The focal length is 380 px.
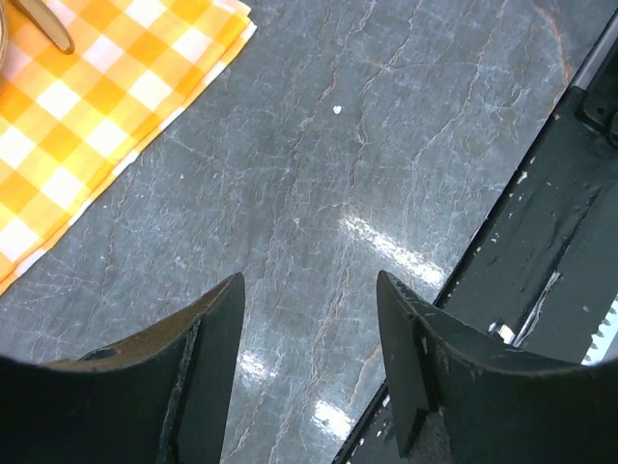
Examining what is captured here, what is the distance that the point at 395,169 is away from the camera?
30.7 centimetres

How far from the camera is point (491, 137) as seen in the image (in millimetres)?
314

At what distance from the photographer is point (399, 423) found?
0.109 metres

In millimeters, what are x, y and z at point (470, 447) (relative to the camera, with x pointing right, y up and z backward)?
(27, -37, -65)

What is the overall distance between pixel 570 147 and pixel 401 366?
30.3 centimetres

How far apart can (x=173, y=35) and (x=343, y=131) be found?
0.159 m

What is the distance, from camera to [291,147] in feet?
0.999

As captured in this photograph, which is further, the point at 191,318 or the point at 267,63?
the point at 267,63

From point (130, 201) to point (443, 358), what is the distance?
0.281 meters

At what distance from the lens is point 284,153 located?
30.3 cm

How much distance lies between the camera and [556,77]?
0.324 meters

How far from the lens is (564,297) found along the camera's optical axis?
0.970ft

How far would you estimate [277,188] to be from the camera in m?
0.300

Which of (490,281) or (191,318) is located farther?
(490,281)

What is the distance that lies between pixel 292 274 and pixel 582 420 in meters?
0.256

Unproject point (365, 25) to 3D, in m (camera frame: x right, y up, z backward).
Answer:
(0.044, 0.178, -0.321)

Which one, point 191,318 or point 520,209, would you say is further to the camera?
point 520,209

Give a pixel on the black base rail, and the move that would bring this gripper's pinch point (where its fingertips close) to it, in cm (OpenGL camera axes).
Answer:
(560, 222), offset (20.2, 2.7, -15.6)
